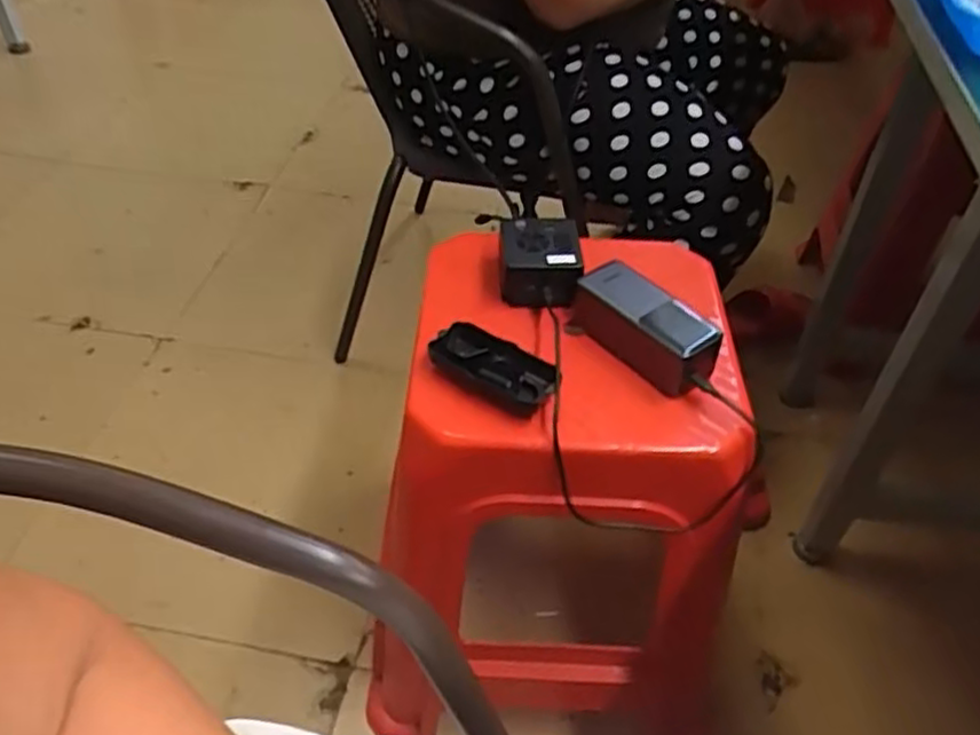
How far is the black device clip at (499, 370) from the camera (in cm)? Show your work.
Edges: (434, 337), (549, 397)
Physical span ≈ 10.7 cm
Span in pixels = √((549 - 434)² + (397 - 337)²) = 130 px
Focal length ≈ 800 px
Depth = focal length · physical span / span in pixels = 800 · 10.7 / 130 = 65.8 cm
